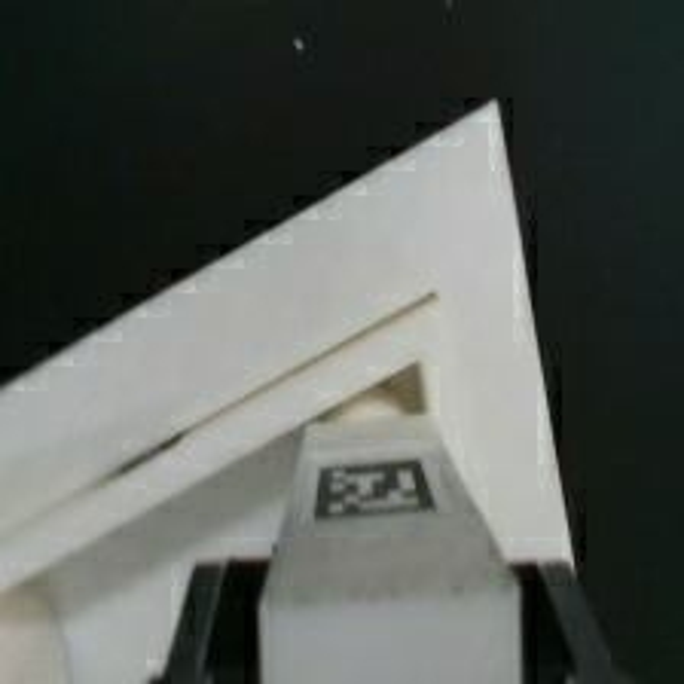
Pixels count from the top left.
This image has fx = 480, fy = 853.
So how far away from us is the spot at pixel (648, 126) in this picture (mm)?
136 mm or so.
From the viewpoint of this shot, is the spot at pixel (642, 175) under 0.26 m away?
Yes.
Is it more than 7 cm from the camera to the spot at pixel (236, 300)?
Yes.
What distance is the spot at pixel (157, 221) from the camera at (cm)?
It's 14.9 cm away.
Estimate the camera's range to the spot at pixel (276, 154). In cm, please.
Roughly 14.5 cm from the viewpoint.
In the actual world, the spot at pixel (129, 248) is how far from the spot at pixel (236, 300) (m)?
I'd say 0.053 m.
